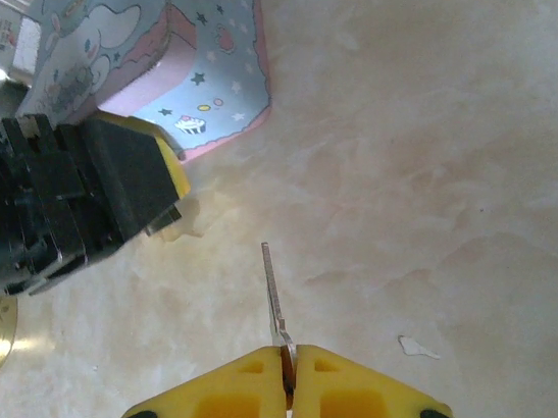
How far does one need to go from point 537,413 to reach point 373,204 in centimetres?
9.6

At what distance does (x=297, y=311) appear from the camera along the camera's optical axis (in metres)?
0.191

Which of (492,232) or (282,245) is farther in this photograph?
(282,245)

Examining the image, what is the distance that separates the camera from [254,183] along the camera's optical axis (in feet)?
0.737

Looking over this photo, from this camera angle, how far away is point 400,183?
17.3 centimetres

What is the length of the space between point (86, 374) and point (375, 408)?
284mm

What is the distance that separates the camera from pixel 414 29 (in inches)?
7.22

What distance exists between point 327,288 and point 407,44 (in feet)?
0.386

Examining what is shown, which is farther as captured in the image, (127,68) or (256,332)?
(256,332)

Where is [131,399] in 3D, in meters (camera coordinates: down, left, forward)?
(0.122, 0.095, 0.253)

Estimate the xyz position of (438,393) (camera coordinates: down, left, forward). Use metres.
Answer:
(0.069, -0.060, 0.148)

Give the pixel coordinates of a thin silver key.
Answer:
(272, 279)

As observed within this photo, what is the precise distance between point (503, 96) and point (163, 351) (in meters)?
0.222

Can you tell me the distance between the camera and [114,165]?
0.188 m

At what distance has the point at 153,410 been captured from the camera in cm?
6.4

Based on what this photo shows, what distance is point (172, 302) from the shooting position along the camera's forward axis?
0.246 meters

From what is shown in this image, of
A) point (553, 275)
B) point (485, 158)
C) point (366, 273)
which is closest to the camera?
point (553, 275)

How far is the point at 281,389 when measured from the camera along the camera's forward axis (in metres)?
0.071
